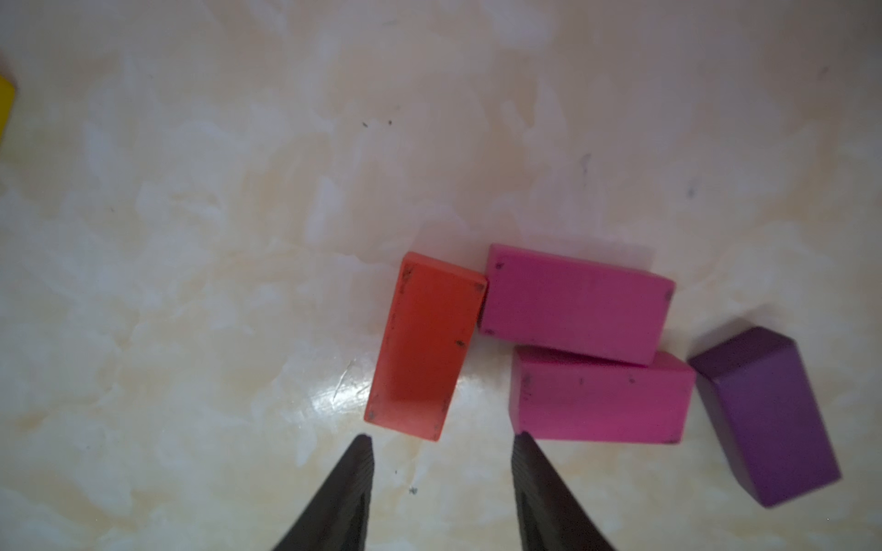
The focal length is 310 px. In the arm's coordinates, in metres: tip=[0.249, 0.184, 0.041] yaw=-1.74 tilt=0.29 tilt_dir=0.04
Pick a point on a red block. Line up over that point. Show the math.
Red block: at (425, 348)
Spot straight below the gripper: (441, 420)
Gap right in the picture ≈ -0.006 m
Gap up in the picture ≈ 0.025 m
Picture right, in the arm's axes = (cos(yaw), sin(yaw)) = (cos(-1.74), sin(-1.74)) = (-0.168, -0.986)
Picture up, in the arm's axes = (-sin(yaw), cos(yaw)) = (0.986, -0.168)
Move = gap right * picture right + gap up * picture up = -0.006 * (-0.168, -0.986) + 0.025 * (0.986, -0.168) = (0.026, 0.002) m
Target = tip + move = (0.249, 0.184) + (0.026, 0.002) = (0.275, 0.186) m
Distance to move = sqrt(0.026^2 + 0.002^2) = 0.026 m
Lined up before the move (within 0.02 m)? 0.026 >= 0.02, so no
